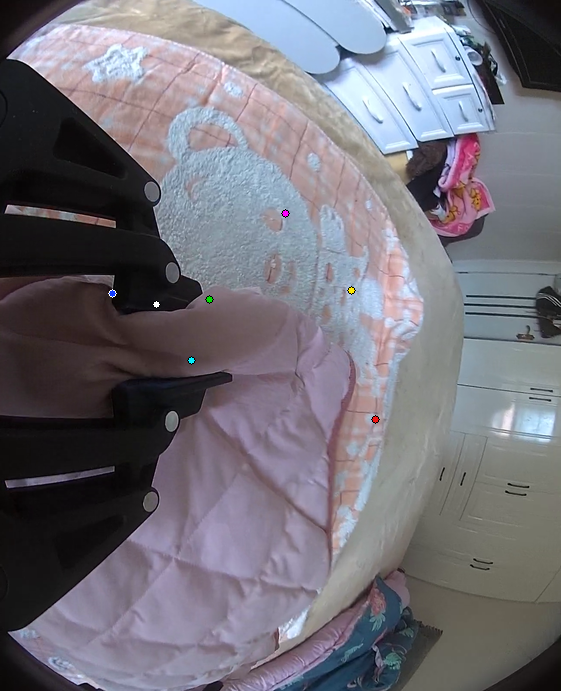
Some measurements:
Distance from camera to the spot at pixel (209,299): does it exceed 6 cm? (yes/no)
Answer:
Yes
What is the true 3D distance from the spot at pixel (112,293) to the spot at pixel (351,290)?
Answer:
30.7 cm
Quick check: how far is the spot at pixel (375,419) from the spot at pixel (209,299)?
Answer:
36.1 cm
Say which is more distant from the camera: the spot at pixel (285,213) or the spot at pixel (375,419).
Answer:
The spot at pixel (375,419)
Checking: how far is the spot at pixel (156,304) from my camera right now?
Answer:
7.8 cm
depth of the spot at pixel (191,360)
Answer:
10.0 cm
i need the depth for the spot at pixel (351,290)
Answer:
33.7 cm
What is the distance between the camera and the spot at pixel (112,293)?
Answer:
6.9 cm
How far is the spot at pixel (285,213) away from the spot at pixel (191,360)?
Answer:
20.5 cm
